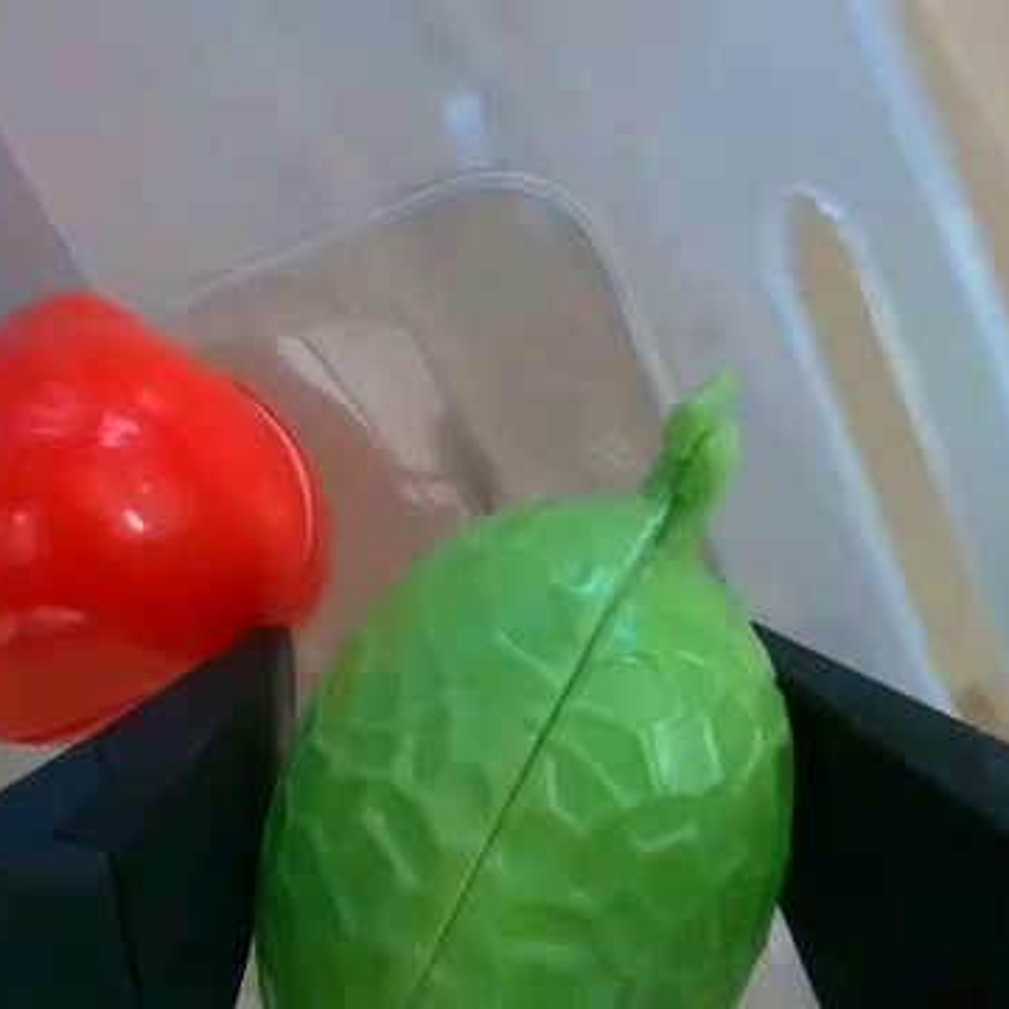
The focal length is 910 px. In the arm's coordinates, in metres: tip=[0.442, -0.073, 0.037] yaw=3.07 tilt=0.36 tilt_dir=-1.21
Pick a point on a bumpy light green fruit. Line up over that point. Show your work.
Bumpy light green fruit: pixel (525, 732)
Going straight down, the gripper lands at: (510, 666)
Error right in the picture ≈ 0.004 m
Error up in the picture ≈ 0.002 m
Picture right, in the arm's axes = (cos(yaw), sin(yaw)) = (cos(3.07), sin(3.07)) = (-0.997, 0.072)
Picture up, in the arm's axes = (-sin(yaw), cos(yaw)) = (-0.072, -0.997)
Move = error right × picture right + error up × picture up = 0.004 × (-0.997, 0.072) + 0.002 × (-0.072, -0.997) = (-0.004, -0.002) m
Goal = tip + move = (0.442, -0.073) + (-0.004, -0.002) = (0.438, -0.075) m
Length of the move = √((-0.004)² + (-0.002)²) = 0.004 m
Lined up before moving (within 0.02 m)? 0.004 < 0.02, so yes
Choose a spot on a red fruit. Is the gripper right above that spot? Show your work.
Red fruit: pixel (79, 519)
Going straight down, the gripper lands at: (510, 666)
Error right in the picture ≈ -0.050 m
Error up in the picture ≈ 0.017 m
Picture right, in the arm's axes = (cos(yaw), sin(yaw)) = (cos(3.07), sin(3.07)) = (-0.997, 0.072)
Picture up, in the arm's axes = (-sin(yaw), cos(yaw)) = (-0.072, -0.997)
Move = error right × picture right + error up × picture up = -0.050 × (-0.997, 0.072) + 0.017 × (-0.072, -0.997) = (0.049, -0.021) m
Goal = tip + move = (0.442, -0.073) + (0.049, -0.021) = (0.491, -0.094) m
Length of the move = √(0.049² + (-0.021)²) = 0.053 m
Lined up (within 0.02 m)? 0.053 ≥ 0.02, so no
